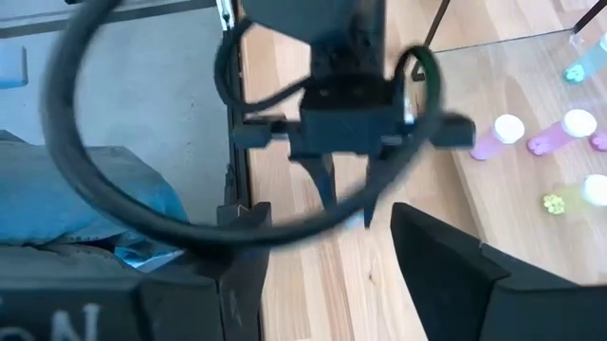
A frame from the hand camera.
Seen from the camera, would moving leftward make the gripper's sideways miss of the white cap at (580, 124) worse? Yes.
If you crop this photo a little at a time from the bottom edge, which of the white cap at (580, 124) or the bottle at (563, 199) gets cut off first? The bottle.
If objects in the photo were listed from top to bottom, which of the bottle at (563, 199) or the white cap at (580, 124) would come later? The bottle.
